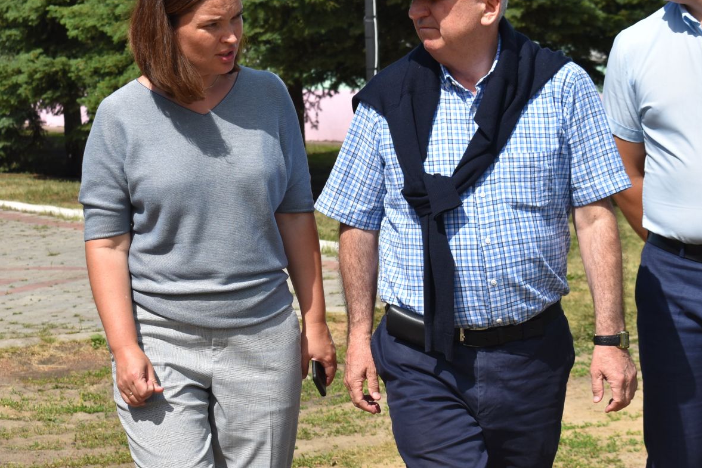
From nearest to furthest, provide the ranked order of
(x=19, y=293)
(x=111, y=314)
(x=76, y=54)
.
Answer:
(x=111, y=314) < (x=19, y=293) < (x=76, y=54)

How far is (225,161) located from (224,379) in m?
0.61

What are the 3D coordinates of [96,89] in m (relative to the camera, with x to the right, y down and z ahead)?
(-4.31, -2.46, 21.53)

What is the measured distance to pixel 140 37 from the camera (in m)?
3.49

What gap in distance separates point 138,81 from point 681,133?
1.65 metres

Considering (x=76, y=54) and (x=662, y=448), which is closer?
(x=662, y=448)

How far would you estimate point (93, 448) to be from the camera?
22.2ft

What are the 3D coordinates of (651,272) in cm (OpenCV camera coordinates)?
(93, 12, 404)

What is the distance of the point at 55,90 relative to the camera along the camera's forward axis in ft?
78.8

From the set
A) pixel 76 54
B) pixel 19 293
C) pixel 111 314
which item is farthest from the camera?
pixel 76 54

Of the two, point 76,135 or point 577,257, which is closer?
point 577,257

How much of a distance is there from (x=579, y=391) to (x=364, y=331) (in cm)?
466

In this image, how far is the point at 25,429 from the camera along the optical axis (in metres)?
7.10

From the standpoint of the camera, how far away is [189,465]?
11.4 feet

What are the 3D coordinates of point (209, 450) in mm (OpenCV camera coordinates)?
(-393, 599, 3552)

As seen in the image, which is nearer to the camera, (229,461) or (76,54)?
(229,461)

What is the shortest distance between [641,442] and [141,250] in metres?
4.08

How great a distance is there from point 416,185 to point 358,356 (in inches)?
20.7

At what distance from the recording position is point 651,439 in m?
4.06

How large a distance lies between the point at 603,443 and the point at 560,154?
357cm

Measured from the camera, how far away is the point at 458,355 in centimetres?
360

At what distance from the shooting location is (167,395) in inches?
138

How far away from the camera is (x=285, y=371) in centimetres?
366
